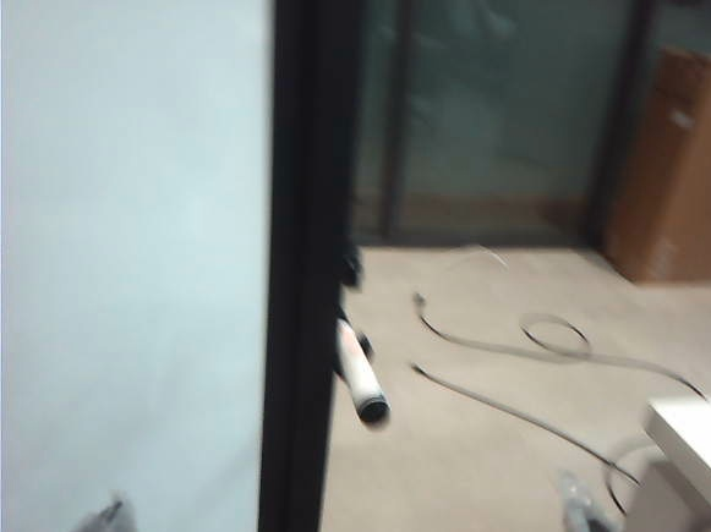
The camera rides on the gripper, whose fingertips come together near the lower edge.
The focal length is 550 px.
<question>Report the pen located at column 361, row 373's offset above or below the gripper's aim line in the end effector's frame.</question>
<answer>Down 10.0 cm</answer>
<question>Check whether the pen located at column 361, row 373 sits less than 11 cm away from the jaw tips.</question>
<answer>No</answer>
